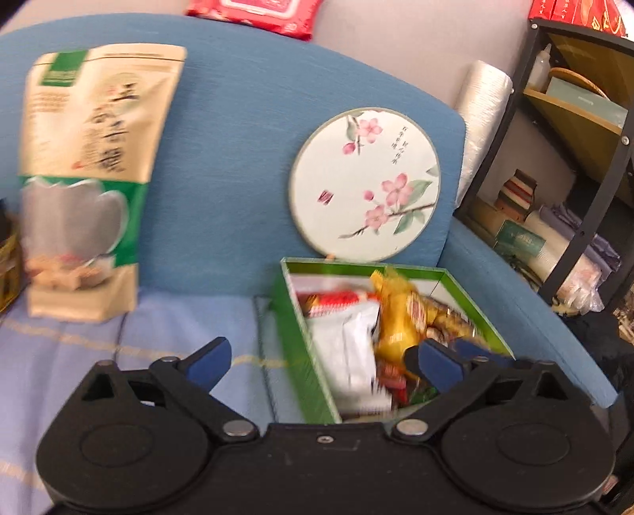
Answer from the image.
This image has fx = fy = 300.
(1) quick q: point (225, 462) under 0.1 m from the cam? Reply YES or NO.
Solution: YES
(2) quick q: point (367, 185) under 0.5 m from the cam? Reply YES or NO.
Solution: YES
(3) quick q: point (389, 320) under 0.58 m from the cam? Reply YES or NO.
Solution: YES
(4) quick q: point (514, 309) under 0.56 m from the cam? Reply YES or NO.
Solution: YES
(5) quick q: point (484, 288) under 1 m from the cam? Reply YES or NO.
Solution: YES
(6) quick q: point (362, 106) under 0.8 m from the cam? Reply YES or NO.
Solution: YES
